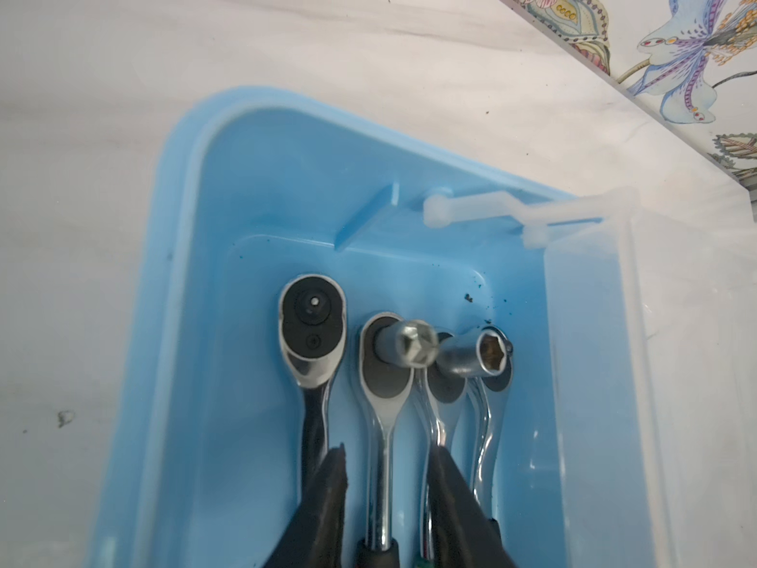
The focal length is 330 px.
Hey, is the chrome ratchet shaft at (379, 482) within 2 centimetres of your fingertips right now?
no
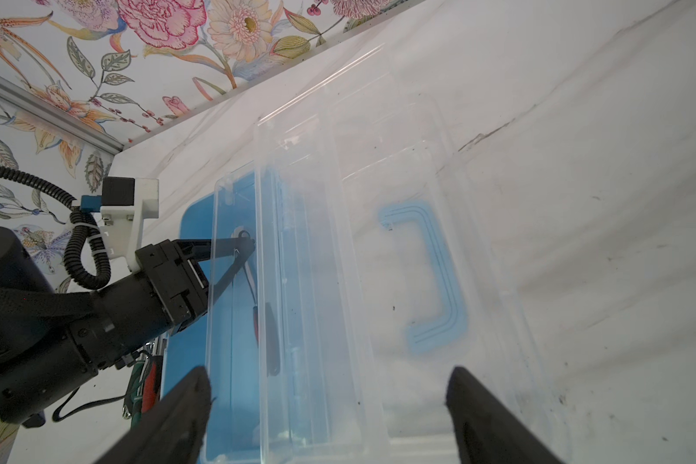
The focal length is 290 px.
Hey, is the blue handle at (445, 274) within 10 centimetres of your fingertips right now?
no
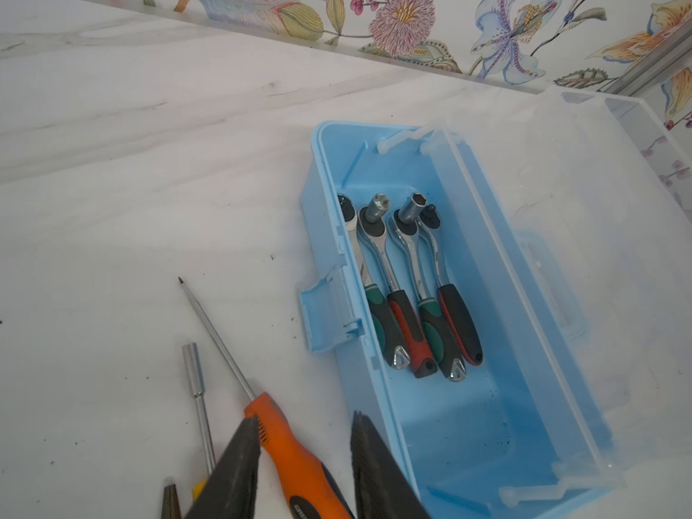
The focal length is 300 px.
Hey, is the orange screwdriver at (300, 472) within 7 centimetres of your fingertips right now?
no
